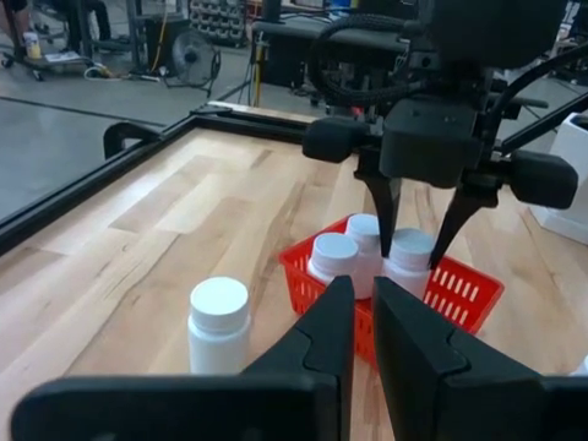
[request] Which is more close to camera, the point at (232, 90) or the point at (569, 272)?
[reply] The point at (569, 272)
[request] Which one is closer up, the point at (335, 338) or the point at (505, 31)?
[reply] The point at (335, 338)
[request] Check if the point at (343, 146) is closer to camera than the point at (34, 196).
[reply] Yes
